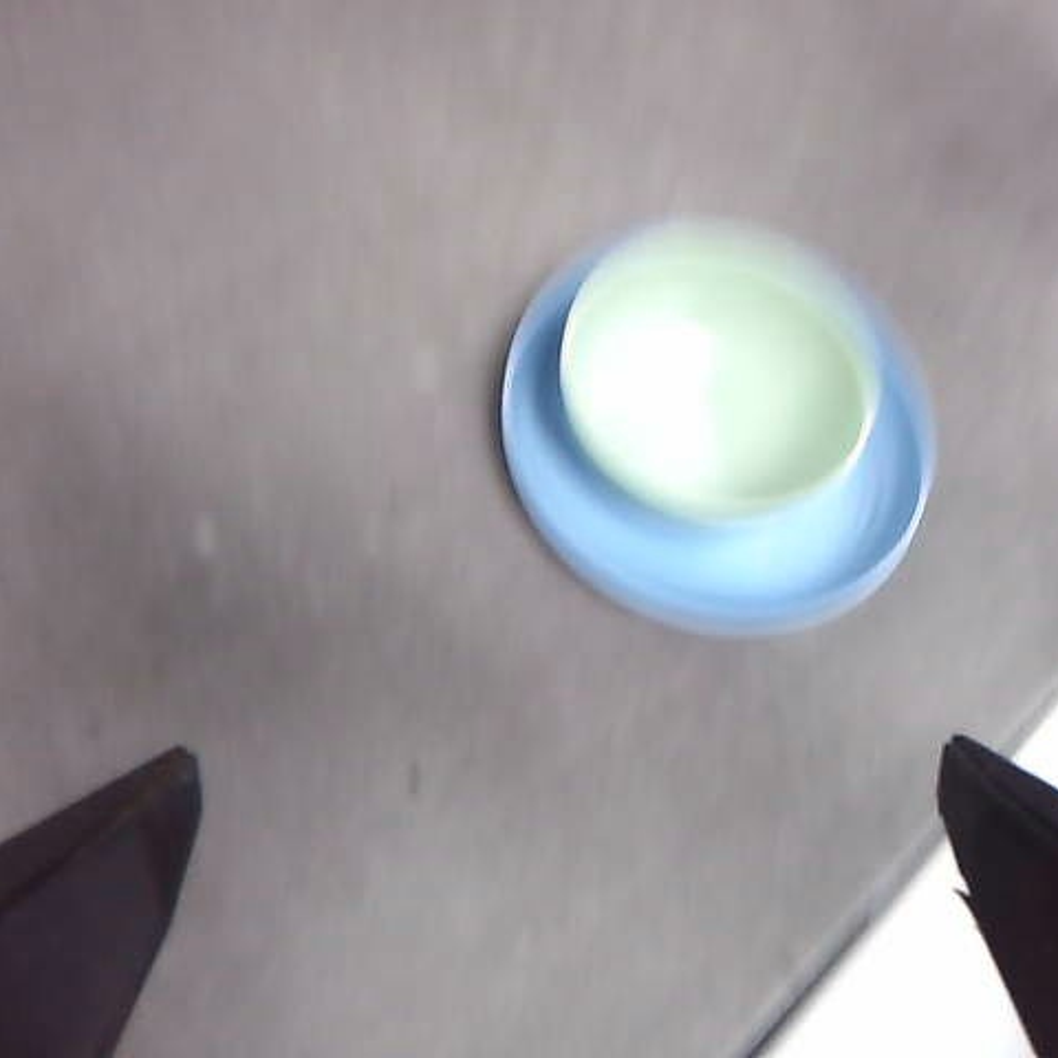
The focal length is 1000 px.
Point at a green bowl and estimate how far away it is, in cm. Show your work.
Pixel: (721, 386)
Edge pixels: (560, 370), (876, 370)
Apparent span = 876 − 560 = 316 px
True span ≈ 15.2 cm
Distance from the camera = focal length × true span / apparent span = 1000 × 15.2 / 316 = 48.1 cm
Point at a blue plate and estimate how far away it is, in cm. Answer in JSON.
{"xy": [781, 571], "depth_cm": 46.3}
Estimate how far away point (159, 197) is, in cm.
51.8
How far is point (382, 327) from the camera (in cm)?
50.1
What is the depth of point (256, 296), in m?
0.50
